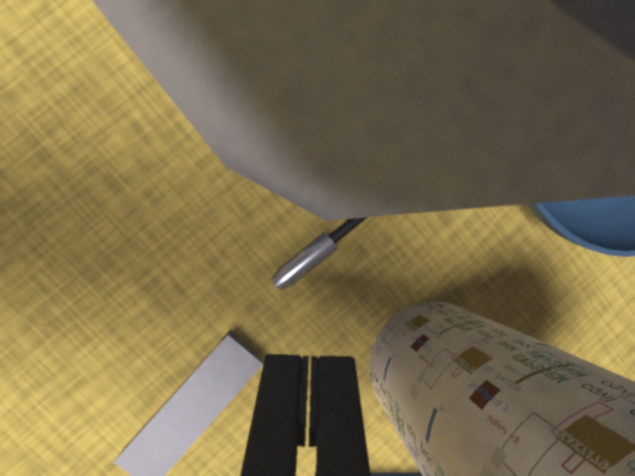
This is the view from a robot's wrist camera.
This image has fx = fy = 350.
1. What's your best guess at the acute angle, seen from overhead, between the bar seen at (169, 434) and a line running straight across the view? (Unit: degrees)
48
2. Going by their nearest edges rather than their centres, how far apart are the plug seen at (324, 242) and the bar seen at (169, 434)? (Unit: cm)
3.6
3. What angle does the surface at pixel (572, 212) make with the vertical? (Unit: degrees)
55
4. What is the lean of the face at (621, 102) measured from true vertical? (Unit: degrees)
0
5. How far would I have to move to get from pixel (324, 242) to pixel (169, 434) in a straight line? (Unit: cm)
13.2
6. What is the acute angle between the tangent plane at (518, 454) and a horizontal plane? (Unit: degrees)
90
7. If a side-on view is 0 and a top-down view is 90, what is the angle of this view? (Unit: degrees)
82
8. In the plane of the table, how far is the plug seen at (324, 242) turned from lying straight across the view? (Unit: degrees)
38
